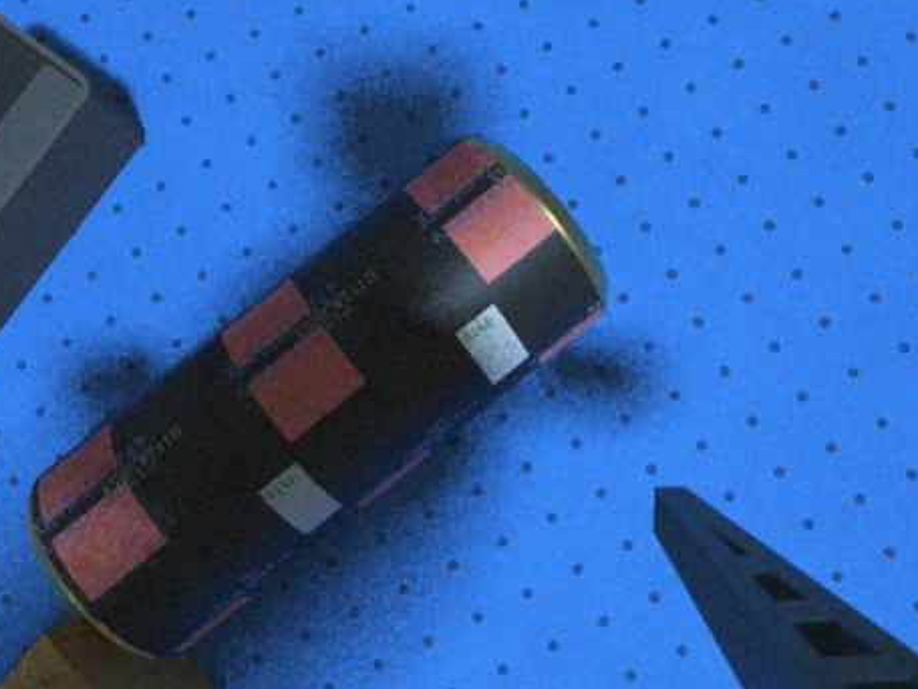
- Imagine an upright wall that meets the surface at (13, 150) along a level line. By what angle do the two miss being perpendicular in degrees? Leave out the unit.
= 0
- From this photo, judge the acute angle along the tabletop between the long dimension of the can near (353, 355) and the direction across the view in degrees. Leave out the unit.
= 39
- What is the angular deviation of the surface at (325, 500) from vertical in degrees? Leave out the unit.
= 39
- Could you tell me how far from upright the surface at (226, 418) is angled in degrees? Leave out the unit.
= 78
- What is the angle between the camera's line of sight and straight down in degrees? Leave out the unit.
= 4
